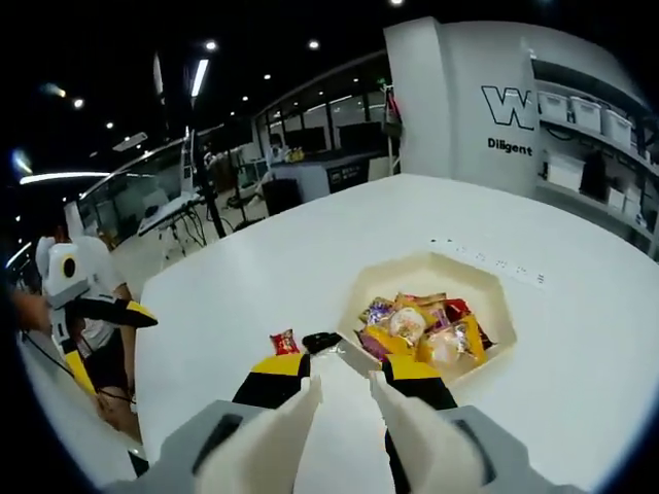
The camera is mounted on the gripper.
The real-world distance between the surface at (501, 226) and the surface at (426, 416) is approximately 0.55 metres.
The straight-line distance between the surface at (244, 195) and the surface at (422, 171) is 3.27 metres.
The photo places the surface at (296, 210) at a depth of 0.69 metres.
Comparing the surface at (478, 164) and the surface at (426, 416), the more distant object is the surface at (478, 164).
From the viewpoint of this photo, the surface at (501, 226) is 0.43 metres away.
Looking at the surface at (244, 195) and the surface at (357, 117), the one further back is the surface at (244, 195).
The distance between the lens and the surface at (422, 171) is 2.28 metres.
